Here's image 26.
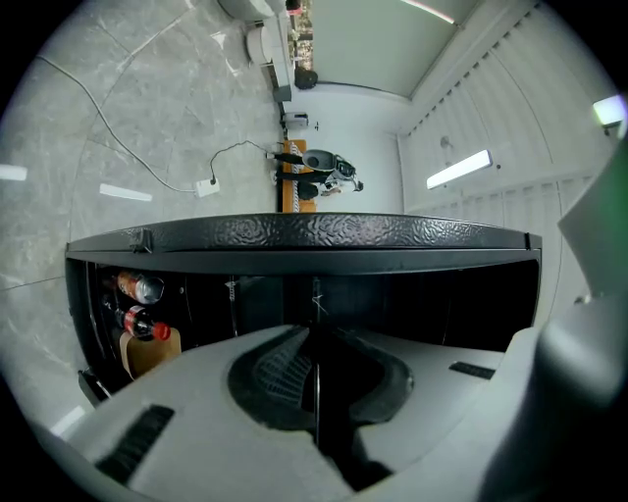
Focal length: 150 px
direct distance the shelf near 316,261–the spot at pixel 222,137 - 131.4 cm
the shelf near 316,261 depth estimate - 7.6 cm
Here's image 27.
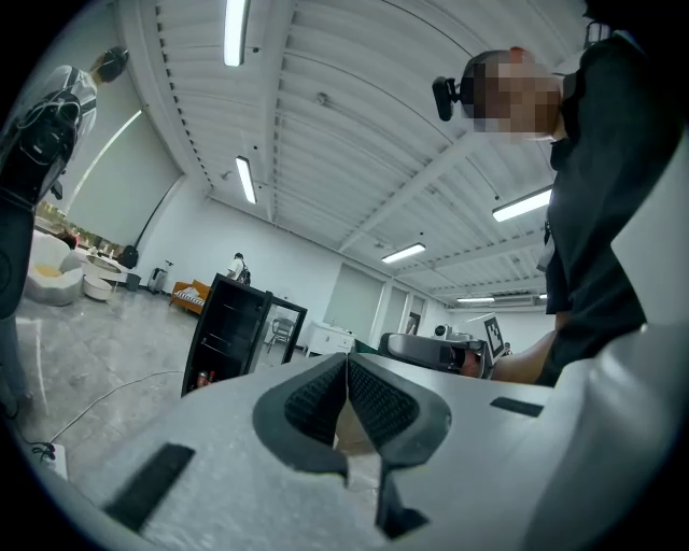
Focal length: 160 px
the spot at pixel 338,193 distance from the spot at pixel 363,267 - 248.8 cm
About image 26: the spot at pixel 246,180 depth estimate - 132.7 cm
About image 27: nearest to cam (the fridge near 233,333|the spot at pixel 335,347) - The fridge near 233,333
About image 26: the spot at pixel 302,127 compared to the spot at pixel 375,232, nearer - The spot at pixel 375,232
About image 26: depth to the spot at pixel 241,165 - 119.4 cm
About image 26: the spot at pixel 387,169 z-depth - 288.8 cm
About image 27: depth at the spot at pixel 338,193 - 243.9 cm
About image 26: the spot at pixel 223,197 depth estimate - 95.9 cm
